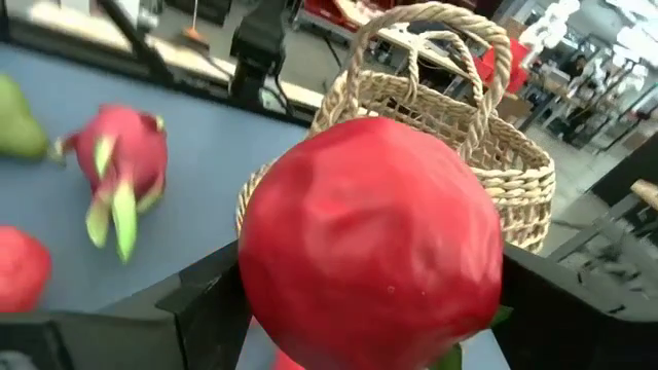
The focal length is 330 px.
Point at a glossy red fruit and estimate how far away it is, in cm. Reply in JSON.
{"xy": [371, 255], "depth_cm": 5.9}
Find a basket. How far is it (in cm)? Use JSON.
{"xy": [480, 132], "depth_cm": 24.7}
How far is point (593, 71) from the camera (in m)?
4.301
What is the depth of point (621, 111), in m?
4.386
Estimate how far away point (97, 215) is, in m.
0.303
